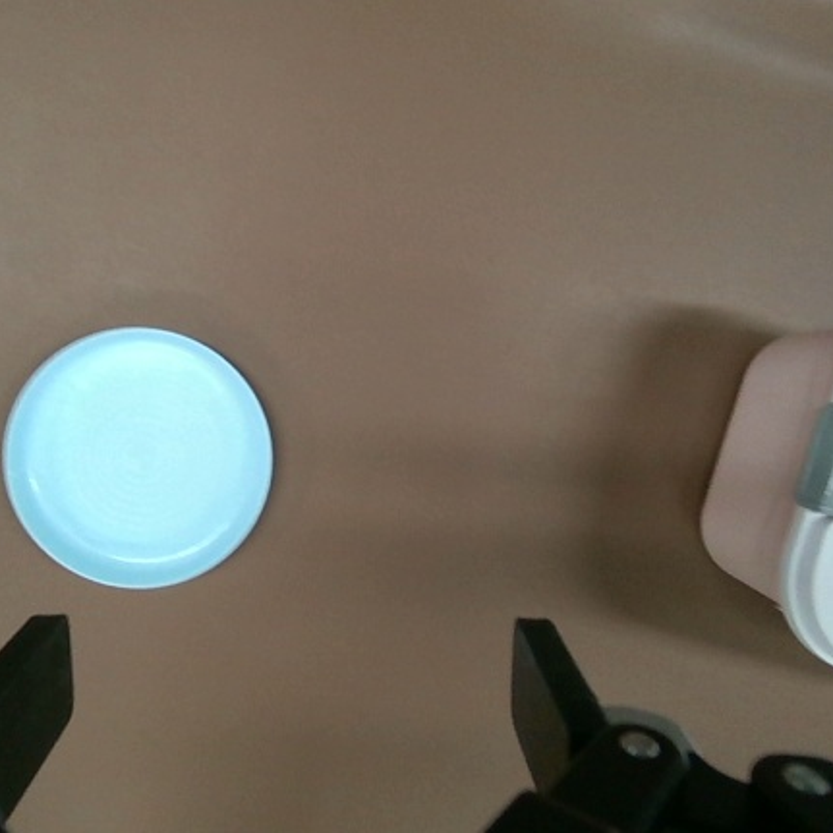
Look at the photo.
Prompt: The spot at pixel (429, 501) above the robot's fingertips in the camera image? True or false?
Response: True.

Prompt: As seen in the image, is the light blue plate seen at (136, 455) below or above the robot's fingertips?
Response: Above.

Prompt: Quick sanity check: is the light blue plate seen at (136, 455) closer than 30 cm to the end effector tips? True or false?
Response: False.

